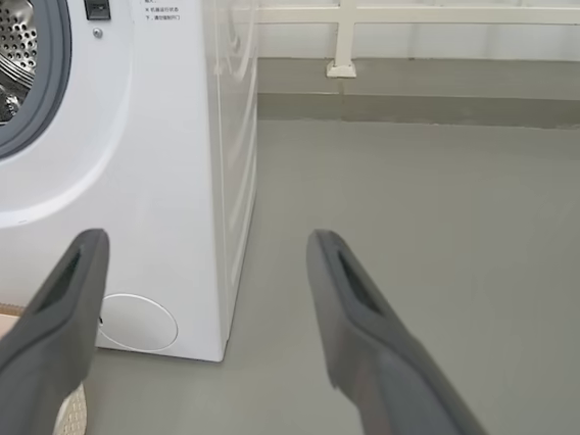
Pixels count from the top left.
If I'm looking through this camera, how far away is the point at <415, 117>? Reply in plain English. Seen from the camera, the point at <415, 117> lies at a depth of 50.5 inches.
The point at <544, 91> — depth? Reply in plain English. The picture puts the point at <544, 91> at a depth of 50.7 inches.
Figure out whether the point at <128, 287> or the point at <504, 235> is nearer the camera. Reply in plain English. Between the point at <504, 235> and the point at <128, 287>, the lens is nearest to the point at <128, 287>.
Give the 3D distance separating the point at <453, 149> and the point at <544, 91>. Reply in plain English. The distance from the point at <453, 149> to the point at <544, 91> is 11.2 inches.
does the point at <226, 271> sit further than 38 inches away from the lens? no
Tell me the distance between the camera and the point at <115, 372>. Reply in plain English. The camera sees the point at <115, 372> at a depth of 25.6 inches.
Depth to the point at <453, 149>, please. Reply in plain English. From where the picture was taken, the point at <453, 149> is about 47.2 inches away.
